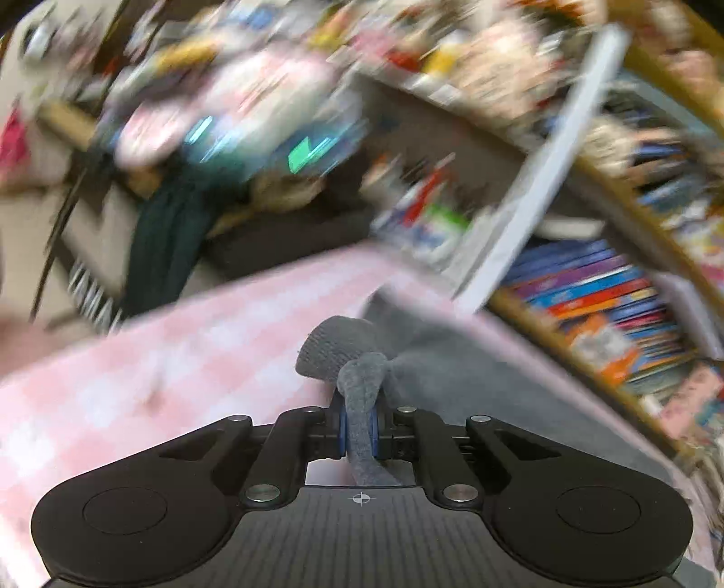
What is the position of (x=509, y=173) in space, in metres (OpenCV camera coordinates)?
(0.349, -0.332, 0.703)

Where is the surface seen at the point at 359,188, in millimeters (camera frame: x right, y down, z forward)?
(-5, -184, 481)

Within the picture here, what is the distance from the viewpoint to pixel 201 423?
15.9cm

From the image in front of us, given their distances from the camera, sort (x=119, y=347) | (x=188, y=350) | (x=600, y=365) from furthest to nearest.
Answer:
1. (x=600, y=365)
2. (x=188, y=350)
3. (x=119, y=347)

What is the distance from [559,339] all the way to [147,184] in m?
0.68

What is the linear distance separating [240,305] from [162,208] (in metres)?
0.16

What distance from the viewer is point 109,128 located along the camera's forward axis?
0.30 m

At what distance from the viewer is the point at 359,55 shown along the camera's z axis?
1.751ft

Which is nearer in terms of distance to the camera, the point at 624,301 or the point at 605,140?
the point at 605,140

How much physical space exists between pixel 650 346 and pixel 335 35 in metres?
0.92

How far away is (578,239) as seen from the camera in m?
0.53

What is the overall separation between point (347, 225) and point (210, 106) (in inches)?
10.01

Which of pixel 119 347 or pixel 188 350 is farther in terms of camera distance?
pixel 188 350

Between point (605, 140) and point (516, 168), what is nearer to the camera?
point (605, 140)

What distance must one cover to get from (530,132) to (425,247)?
0.30 m

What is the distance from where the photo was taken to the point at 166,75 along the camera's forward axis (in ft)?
0.89

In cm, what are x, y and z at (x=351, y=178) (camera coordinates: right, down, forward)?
(-1.6, -19.2, 45.8)

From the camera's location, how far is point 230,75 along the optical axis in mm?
315

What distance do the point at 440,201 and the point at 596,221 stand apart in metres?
0.33

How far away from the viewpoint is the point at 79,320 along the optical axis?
0.68 metres

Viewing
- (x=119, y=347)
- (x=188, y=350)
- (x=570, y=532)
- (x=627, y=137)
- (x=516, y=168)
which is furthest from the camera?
(x=516, y=168)

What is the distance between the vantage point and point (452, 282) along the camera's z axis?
60.3 centimetres

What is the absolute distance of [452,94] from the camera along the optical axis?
475 millimetres
